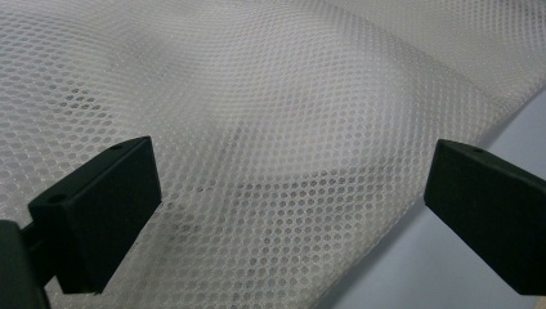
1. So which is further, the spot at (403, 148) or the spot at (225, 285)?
The spot at (403, 148)
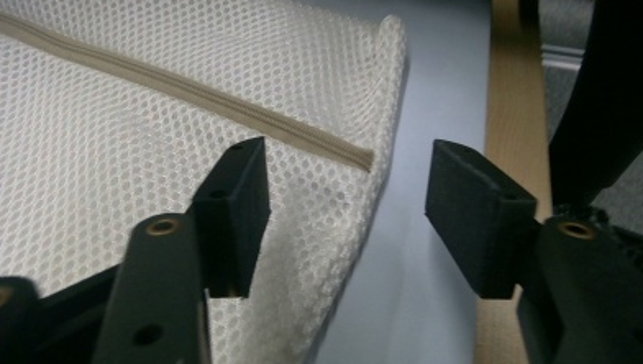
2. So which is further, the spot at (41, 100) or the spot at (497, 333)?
The spot at (41, 100)
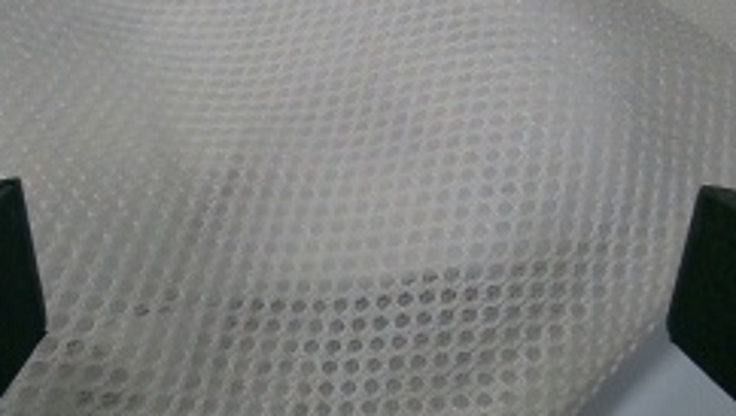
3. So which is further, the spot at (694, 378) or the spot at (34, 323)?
The spot at (694, 378)
